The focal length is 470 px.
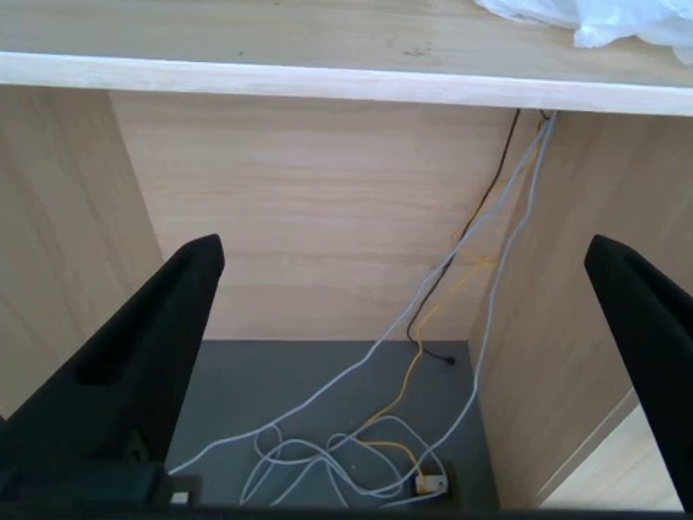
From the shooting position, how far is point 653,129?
0.548 metres

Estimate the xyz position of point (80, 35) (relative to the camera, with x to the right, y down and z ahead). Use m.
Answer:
(-0.152, -0.129, 0.285)

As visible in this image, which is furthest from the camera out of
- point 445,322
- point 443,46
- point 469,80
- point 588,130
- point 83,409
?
point 445,322

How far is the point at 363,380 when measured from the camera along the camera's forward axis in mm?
1179

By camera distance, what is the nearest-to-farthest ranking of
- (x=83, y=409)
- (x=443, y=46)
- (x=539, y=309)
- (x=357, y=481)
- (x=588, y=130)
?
(x=83, y=409) < (x=443, y=46) < (x=588, y=130) < (x=539, y=309) < (x=357, y=481)

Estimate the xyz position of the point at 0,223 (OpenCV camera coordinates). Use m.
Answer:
(-0.394, -0.042, 0.570)

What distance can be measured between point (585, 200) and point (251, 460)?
2.821 feet

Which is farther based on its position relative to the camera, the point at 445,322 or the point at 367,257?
the point at 445,322

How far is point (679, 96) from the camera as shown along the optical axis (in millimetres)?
259

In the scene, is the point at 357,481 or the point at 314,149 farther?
the point at 357,481

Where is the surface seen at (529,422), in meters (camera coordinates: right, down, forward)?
(0.342, 0.304, 0.866)

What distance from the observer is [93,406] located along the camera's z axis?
0.257 feet

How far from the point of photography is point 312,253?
1038mm

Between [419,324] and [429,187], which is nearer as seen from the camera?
[429,187]

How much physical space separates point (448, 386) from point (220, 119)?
31.45 inches

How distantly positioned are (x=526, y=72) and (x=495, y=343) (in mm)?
853

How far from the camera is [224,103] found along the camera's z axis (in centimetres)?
81.2

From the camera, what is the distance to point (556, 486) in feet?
2.489

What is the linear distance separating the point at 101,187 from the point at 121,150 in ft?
0.311

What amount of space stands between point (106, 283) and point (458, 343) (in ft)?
2.755

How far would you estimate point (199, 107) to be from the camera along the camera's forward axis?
811 millimetres

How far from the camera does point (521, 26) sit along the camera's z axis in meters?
0.321

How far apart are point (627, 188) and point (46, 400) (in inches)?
26.20
